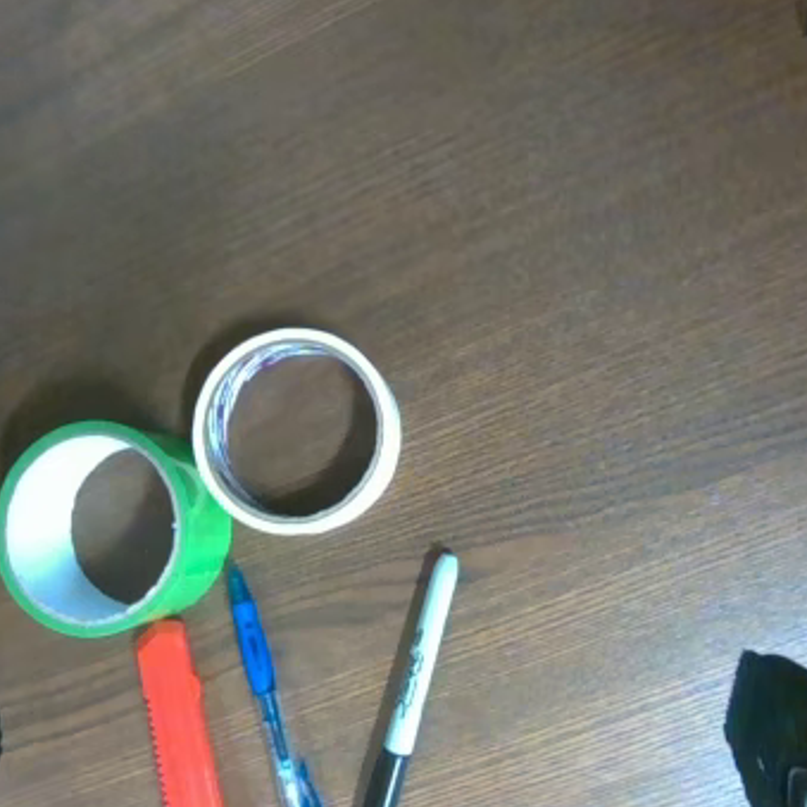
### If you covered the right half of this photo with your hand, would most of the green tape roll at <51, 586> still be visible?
yes

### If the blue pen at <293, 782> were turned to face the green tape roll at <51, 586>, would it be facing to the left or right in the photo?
left

